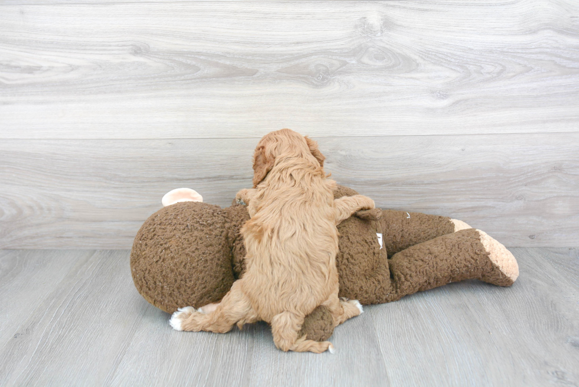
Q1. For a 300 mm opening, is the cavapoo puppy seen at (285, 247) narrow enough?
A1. yes

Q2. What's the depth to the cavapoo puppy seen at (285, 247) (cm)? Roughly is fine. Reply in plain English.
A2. The cavapoo puppy seen at (285, 247) is at a depth of 72 cm.

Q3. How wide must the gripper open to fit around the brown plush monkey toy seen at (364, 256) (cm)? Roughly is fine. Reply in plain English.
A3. In reality, the brown plush monkey toy seen at (364, 256) is 24 cm wide.

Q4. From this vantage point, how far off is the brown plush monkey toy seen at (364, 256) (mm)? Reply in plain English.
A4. The depth of the brown plush monkey toy seen at (364, 256) is 814 mm.

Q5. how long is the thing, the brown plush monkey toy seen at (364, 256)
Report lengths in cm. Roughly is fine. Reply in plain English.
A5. The physical length of the brown plush monkey toy seen at (364, 256) comes to roughly 59 cm.

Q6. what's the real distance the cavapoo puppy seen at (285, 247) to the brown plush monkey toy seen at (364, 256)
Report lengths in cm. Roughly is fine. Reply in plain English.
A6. The real-world distance between the cavapoo puppy seen at (285, 247) and the brown plush monkey toy seen at (364, 256) is approximately 15 cm.

